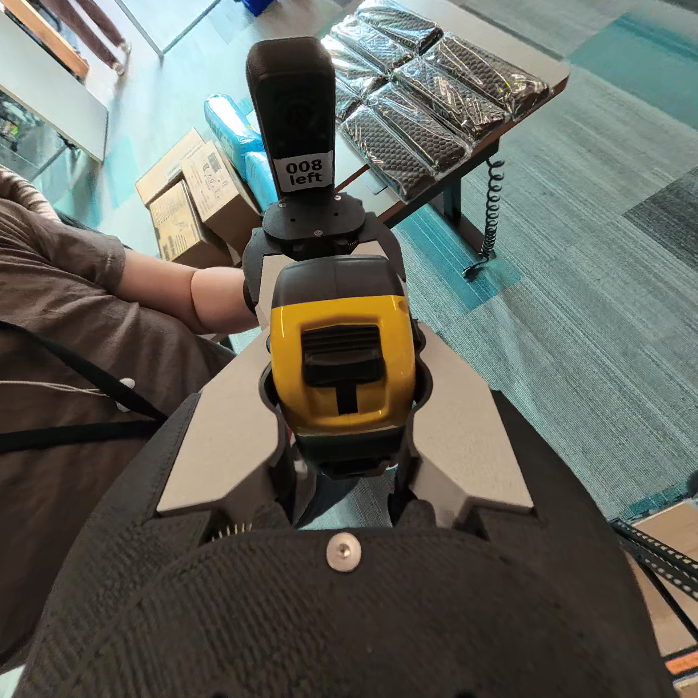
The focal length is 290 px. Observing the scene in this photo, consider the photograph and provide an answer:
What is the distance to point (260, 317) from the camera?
0.535 feet

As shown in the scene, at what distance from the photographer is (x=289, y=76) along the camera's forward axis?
14.4 cm

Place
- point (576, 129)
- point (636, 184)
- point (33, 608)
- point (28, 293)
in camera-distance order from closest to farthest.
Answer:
1. point (33, 608)
2. point (28, 293)
3. point (636, 184)
4. point (576, 129)

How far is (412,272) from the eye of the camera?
155.1 cm

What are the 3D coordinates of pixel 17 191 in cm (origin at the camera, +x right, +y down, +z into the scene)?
(-132.4, -62.8, 117.0)

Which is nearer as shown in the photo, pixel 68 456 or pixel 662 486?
pixel 68 456

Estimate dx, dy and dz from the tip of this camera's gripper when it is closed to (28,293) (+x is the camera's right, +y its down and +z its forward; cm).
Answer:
(-29.3, -3.8, 11.6)

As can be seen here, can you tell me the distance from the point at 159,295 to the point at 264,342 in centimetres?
34.5

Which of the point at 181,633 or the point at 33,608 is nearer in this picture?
the point at 181,633

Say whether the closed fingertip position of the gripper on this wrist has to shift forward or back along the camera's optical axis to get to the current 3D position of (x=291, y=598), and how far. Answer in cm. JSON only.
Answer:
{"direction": "back", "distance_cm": 10.8}

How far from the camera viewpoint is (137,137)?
119.22 inches

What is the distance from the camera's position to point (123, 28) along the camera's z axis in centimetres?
395.6

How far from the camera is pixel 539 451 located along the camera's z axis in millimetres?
72

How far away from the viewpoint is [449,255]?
1505 millimetres

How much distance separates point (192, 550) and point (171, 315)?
0.410m

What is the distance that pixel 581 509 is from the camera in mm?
60

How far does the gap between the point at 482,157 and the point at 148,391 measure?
98.4 cm

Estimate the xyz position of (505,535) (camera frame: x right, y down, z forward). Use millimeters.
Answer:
(30, 36, 56)

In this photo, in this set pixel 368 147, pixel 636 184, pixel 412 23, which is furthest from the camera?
pixel 636 184

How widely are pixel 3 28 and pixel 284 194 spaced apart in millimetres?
4725

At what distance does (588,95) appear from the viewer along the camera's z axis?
4.826ft

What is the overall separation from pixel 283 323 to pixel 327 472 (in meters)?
0.060

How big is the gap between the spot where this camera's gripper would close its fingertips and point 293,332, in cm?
6.1

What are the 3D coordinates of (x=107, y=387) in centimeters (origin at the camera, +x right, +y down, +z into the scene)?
(-22.8, 3.7, 27.7)

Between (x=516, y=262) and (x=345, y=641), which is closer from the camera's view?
(x=345, y=641)

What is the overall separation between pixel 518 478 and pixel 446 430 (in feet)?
0.061

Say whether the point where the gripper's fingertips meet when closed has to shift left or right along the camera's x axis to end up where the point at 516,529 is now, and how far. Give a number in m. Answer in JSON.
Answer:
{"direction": "right", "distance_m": 0.034}
